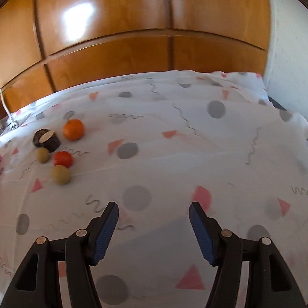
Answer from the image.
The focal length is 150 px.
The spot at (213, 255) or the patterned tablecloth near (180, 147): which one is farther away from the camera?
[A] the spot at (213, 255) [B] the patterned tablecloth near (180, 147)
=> [B]
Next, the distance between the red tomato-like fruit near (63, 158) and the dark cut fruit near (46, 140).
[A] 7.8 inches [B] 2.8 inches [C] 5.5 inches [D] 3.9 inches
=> [B]
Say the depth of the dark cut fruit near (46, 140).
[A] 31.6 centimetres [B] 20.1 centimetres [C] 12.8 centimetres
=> [B]
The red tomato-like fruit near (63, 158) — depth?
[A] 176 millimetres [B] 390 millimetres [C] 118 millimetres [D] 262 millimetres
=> [A]
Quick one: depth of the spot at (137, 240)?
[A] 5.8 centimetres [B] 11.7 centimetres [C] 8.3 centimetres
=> [B]
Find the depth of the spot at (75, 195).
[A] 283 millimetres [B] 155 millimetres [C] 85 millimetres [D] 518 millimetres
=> [B]
